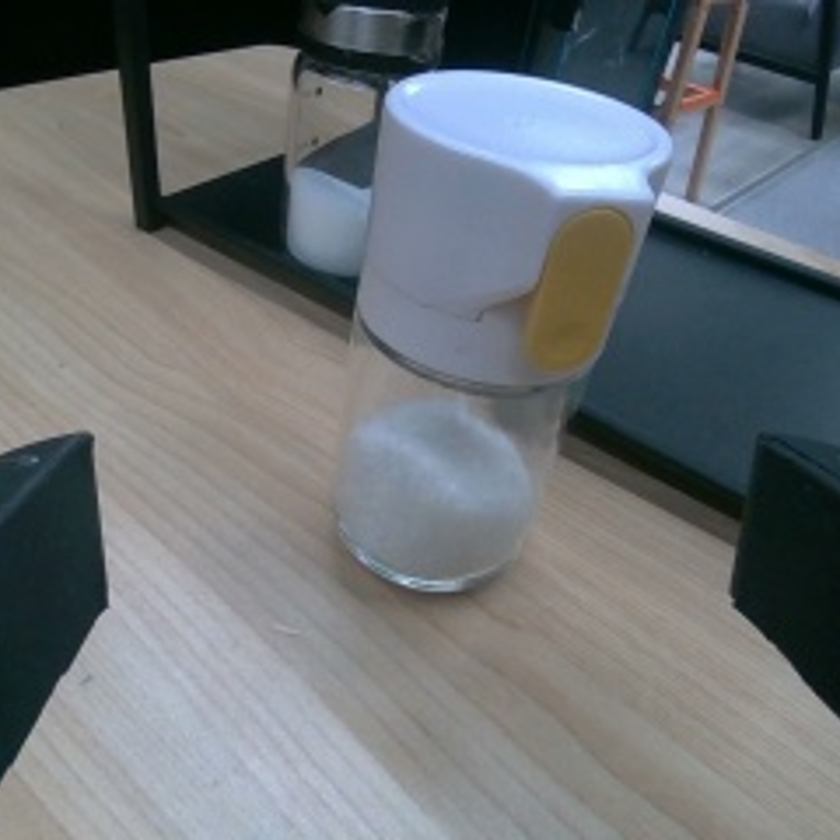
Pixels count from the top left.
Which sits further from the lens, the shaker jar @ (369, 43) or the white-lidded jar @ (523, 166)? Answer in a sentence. The shaker jar is further away.
